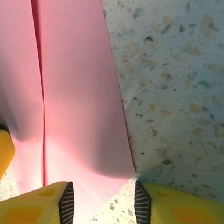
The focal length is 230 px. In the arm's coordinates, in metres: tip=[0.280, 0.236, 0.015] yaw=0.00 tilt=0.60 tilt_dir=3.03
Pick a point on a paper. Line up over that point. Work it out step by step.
Paper: pixel (71, 83)
Where the gripper would land: (115, 181)
Gap right in the image ≈ -0.020 m
Gap up in the image ≈ 0.041 m
Image right, in the arm's axes = (cos(yaw), sin(yaw)) = (cos(0.00), sin(0.00)) = (1.000, 0.000)
Image up, in the arm's axes = (-sin(yaw), cos(yaw)) = (0.000, 1.000)
Move = gap right × image right + gap up × image up = -0.020 × (1.000, 0.000) + 0.041 × (0.000, 1.000) = (-0.020, 0.041) m
Target = tip + move = (0.280, 0.236) + (-0.020, 0.041) = (0.260, 0.277) m
Distance to move = √((-0.020)² + 0.041²) = 0.046 m
Already lined up (within 0.02 m)? 0.046 ≥ 0.02, so no
